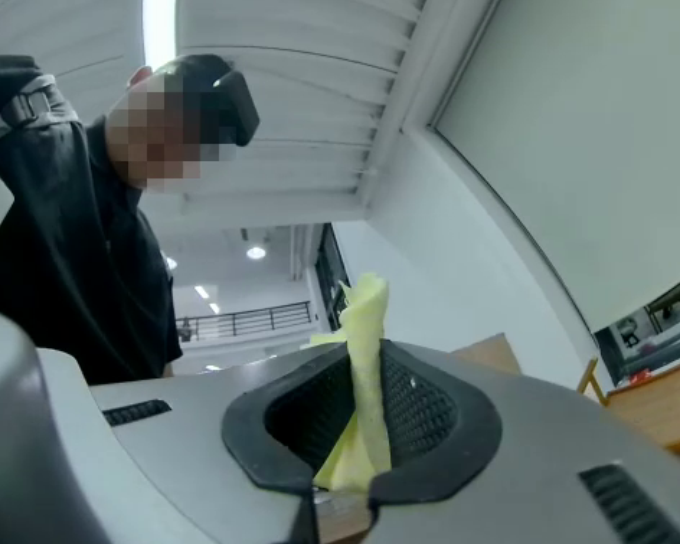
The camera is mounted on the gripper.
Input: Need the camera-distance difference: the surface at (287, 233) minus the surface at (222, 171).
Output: 4.14 m.
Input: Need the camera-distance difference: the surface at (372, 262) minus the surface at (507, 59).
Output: 1.89 m.
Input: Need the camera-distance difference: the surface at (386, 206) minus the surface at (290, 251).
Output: -4.56 m.
